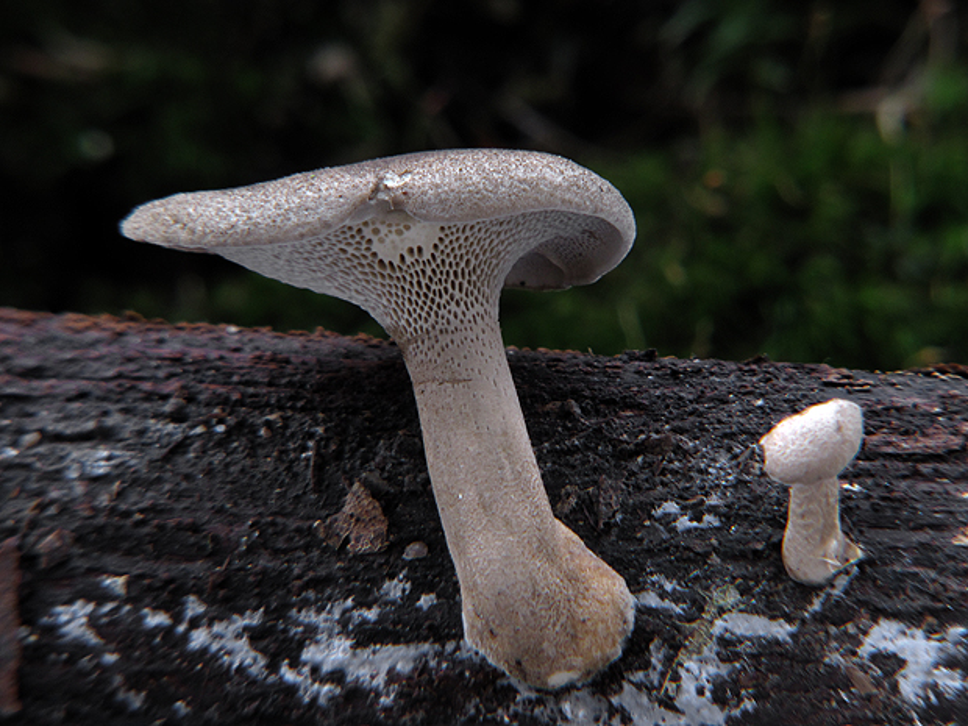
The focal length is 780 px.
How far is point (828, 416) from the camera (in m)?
0.057
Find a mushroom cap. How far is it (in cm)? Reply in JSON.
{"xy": [420, 192], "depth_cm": 5.5}
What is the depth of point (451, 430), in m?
0.064
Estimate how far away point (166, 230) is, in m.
0.058
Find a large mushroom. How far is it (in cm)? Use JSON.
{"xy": [455, 356], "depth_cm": 6.5}
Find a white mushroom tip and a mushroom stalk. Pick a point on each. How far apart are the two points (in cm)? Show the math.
White mushroom tip: pixel (814, 442), depth ≈ 5.7 cm
Mushroom stalk: pixel (508, 522), depth ≈ 6.3 cm
Offset across the image ≈ 2.3 cm
Depth offset = 6.3 - 5.7 = 0.6 cm
Straight-line distance = √(offset across the image² + depth offset²) = √(2.3² + 0.6²) = 2.4 cm
